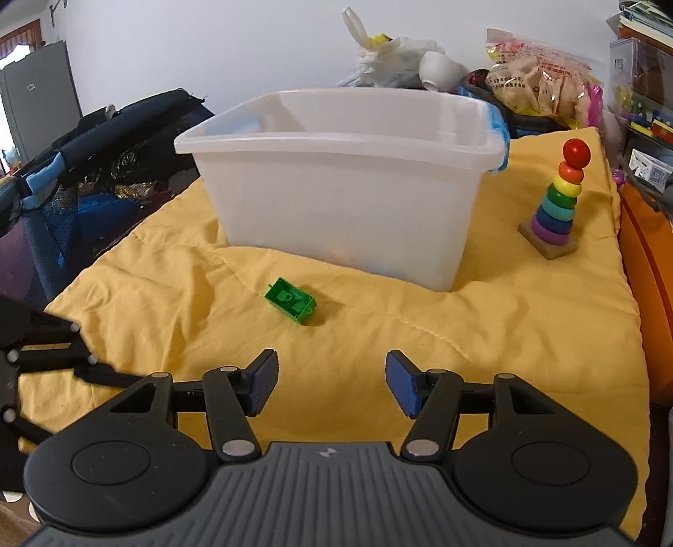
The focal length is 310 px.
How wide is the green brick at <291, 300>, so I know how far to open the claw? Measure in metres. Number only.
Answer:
0.023
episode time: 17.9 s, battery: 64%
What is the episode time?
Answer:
17.9 s
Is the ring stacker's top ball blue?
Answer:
No, the ball on top of the ring stacker is red.
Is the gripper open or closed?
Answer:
The gripper is open.
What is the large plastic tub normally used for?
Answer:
Storing or carrying things
